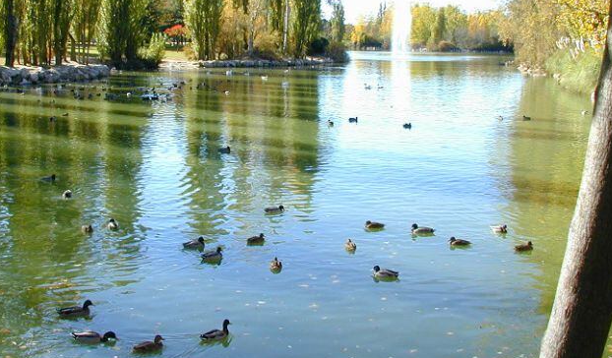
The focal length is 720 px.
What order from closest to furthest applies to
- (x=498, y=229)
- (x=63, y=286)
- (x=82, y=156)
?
(x=63, y=286) → (x=498, y=229) → (x=82, y=156)

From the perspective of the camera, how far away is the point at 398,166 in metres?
20.3

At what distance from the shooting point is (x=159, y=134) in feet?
83.4

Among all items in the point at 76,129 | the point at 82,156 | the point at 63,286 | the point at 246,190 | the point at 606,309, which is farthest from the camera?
the point at 76,129

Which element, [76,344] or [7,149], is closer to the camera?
[76,344]

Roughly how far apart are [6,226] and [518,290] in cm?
902

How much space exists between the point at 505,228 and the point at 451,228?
1.02 meters

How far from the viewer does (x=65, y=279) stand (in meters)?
10.7

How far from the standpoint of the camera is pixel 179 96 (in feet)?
128

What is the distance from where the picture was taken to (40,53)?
51419 millimetres

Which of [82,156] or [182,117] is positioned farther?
[182,117]

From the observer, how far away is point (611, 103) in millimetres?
4223

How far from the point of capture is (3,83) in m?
42.5

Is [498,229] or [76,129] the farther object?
[76,129]

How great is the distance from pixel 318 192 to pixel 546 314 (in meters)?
7.67

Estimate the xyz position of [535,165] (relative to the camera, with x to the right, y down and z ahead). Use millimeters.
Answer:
(6643, -388, 21157)

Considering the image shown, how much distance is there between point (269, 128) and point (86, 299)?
18.6 m

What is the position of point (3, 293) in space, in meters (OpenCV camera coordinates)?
(-4.27, 1.62, 10.06)

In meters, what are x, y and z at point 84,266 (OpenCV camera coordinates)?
(-3.51, 1.38, 11.33)

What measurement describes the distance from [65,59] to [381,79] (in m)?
25.5

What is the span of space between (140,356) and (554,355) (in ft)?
16.9

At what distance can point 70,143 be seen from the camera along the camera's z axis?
23.0 meters

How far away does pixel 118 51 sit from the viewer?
62094mm
